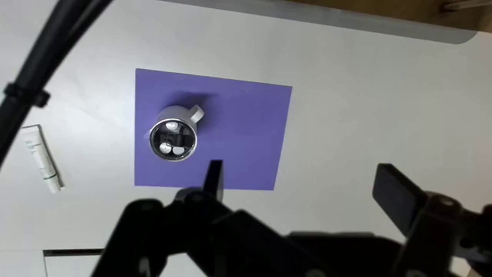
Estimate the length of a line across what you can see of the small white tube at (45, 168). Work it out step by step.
True size ≈ 14.4 cm
Opposite edges: (29, 126), (55, 192)
Size in pixels = √((55 - 29)² + (192 - 126)²) = 71 px
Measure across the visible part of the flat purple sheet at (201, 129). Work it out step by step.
True size ≈ 32.7 cm
Opposite edges: (134, 127), (284, 133)
Size in pixels = √((284 - 134)² + (133 - 127)²) = 150 px
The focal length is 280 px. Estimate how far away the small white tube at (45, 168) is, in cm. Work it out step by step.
Distance from the camera = focal length × true size / size in pixels = 280 × 14.4 / 71 = 56.8 cm
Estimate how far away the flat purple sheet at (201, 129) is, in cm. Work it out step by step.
Distance from the camera = focal length × true size / size in pixels = 280 × 32.7 / 150 = 61.0 cm
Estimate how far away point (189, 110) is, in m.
0.583
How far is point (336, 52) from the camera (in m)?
0.607
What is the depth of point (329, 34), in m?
0.590
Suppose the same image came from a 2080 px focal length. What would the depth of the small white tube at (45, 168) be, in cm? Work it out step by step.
Distance from the camera = focal length × true size / size in pixels = 2080 × 14.4 / 71 = 421.9 cm
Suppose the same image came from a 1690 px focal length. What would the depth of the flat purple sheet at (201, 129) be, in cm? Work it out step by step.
Distance from the camera = focal length × true size / size in pixels = 1690 × 32.7 / 150 = 368.4 cm
